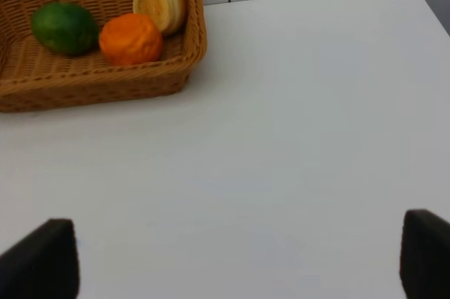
**Question:** I need to line up with the tan basket at pixel [90, 87]. How far sideways (meters)?
**Answer:** 0.151 m left.

**Question:** Depth to the tan basket at pixel [90, 87], please. I need it in meters.
**Answer:** About 0.505 m.

